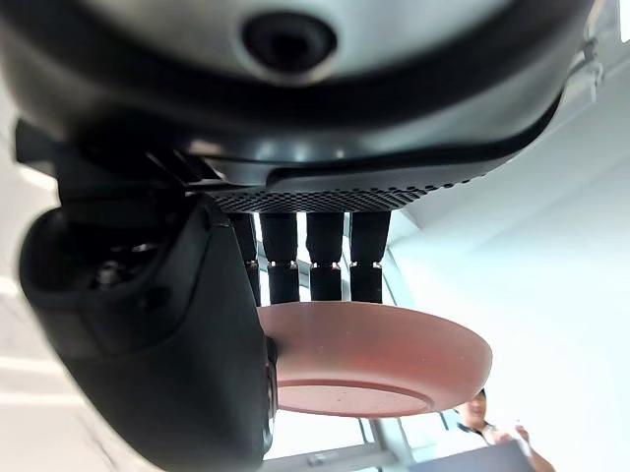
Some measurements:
the surface at (249, 160) distance from lens:
6 cm
the surface at (263, 241) to the surface at (451, 173) straight line:
9 cm
distance between the surface at (331, 304) and the surface at (96, 68):
10 cm
estimated depth of the surface at (451, 173):
6 cm
farther item, the surface at (96, 68) vs the surface at (331, 304):
The surface at (331, 304)
depth to the surface at (263, 241):
13 cm
viewer distance to the surface at (522, 41):
4 cm
